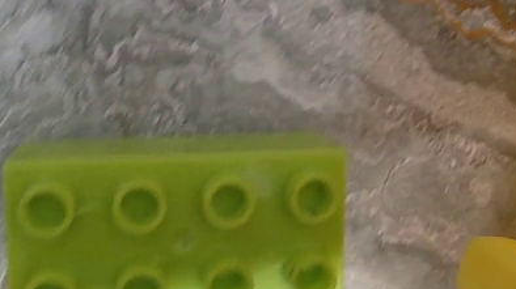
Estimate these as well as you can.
Estimate the left/right move needed to align the gripper with the green brick.
left by 0.012 metres
So how far away from us is the green brick in this picture?
0.090 metres
